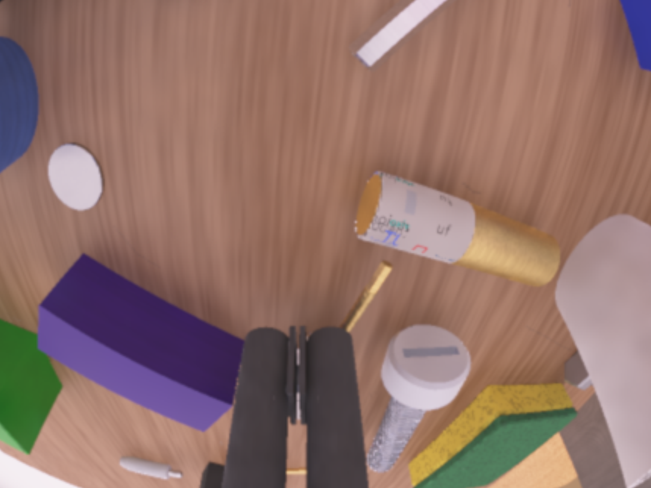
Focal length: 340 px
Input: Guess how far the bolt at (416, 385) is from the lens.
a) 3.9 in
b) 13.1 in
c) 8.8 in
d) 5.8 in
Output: a)
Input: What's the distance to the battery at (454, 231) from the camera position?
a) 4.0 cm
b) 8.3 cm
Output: b)
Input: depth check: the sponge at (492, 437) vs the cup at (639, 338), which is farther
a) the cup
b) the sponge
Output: b)
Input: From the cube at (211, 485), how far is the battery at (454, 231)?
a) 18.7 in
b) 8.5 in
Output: b)
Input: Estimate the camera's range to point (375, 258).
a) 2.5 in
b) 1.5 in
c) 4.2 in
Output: c)
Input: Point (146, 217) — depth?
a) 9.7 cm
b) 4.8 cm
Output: a)
